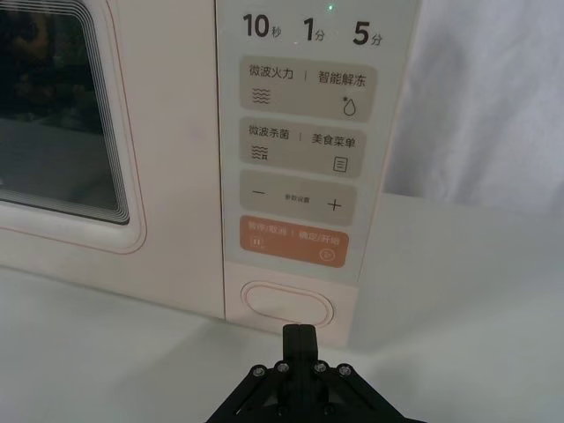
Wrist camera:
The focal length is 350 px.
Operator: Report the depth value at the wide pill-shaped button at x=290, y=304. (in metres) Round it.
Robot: 0.21 metres.
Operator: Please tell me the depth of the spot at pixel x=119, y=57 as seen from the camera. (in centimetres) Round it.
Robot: 16 centimetres.
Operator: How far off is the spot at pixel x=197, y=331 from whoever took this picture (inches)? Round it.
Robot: 9 inches.
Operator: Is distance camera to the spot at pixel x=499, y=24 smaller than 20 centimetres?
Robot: No.
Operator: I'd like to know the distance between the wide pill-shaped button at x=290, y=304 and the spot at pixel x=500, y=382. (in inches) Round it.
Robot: 6 inches.
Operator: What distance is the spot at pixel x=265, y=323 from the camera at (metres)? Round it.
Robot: 0.22 metres.
